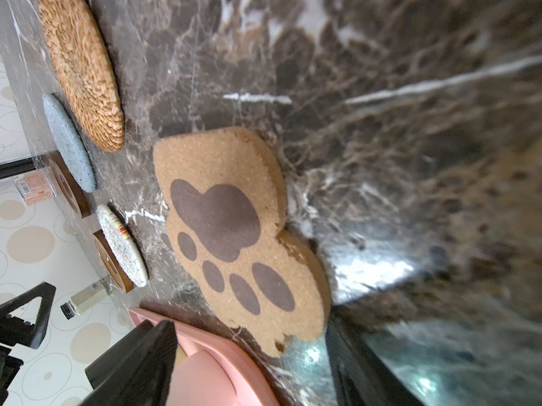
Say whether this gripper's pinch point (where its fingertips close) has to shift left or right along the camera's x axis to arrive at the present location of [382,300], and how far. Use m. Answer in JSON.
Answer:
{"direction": "right", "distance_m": 0.045}

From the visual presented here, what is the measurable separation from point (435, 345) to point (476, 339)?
11 mm

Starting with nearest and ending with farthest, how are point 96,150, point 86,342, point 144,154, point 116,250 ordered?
point 144,154 → point 96,150 → point 116,250 → point 86,342

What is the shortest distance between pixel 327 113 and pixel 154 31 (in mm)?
86

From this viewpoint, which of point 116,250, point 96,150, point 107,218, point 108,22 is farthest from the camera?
point 116,250

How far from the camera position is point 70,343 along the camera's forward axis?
63.5cm

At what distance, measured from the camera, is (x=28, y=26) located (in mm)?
191

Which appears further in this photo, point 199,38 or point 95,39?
point 95,39

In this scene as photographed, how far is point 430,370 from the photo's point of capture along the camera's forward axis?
0.261ft

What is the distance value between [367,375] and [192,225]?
10.2 cm

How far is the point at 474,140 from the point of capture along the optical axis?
0.051 meters

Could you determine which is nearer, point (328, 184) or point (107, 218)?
point (328, 184)

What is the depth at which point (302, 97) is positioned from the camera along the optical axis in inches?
2.71

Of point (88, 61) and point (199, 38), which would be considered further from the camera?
point (88, 61)

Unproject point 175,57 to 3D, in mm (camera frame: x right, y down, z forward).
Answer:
(-41, -58, 94)

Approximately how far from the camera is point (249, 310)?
0.126 metres

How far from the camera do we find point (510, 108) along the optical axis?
47mm

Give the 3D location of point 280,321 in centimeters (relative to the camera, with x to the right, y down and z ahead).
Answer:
(0.4, 5.3, 11.1)

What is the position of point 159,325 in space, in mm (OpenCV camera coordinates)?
(-43, 44, 84)

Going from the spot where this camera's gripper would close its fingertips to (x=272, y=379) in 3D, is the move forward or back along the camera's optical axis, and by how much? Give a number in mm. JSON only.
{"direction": "forward", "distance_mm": 64}

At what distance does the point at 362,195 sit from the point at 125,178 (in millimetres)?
195

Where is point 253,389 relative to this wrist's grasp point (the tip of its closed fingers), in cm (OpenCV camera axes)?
(-0.4, 6.3, 5.3)

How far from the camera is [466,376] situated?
73 mm

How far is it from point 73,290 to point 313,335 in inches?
34.62

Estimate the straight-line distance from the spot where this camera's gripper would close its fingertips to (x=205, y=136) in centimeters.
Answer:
7.9

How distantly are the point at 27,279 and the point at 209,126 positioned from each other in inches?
34.71

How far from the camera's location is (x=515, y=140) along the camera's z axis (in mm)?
48
